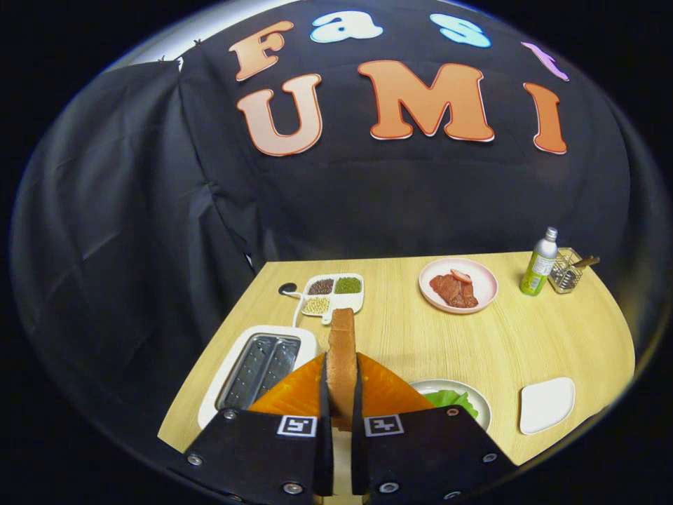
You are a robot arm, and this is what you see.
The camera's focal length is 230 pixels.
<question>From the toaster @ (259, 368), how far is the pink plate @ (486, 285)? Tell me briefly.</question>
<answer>approx 0.542 metres</answer>
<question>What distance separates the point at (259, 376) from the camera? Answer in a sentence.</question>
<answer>I'd say 0.224 metres.</answer>
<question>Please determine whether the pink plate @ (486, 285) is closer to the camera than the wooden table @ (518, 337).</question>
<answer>No</answer>
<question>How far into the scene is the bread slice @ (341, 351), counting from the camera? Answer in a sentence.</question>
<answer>Its depth is about 0.118 metres.</answer>
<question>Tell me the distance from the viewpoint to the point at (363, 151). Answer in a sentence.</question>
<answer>It's 0.617 metres away.</answer>
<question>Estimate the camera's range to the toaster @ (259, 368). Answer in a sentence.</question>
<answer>It's roughly 0.235 metres from the lens.</answer>
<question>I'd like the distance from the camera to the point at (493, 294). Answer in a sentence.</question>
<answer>The depth is 0.438 metres.</answer>
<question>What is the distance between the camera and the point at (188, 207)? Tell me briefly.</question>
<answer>0.735 metres from the camera.</answer>
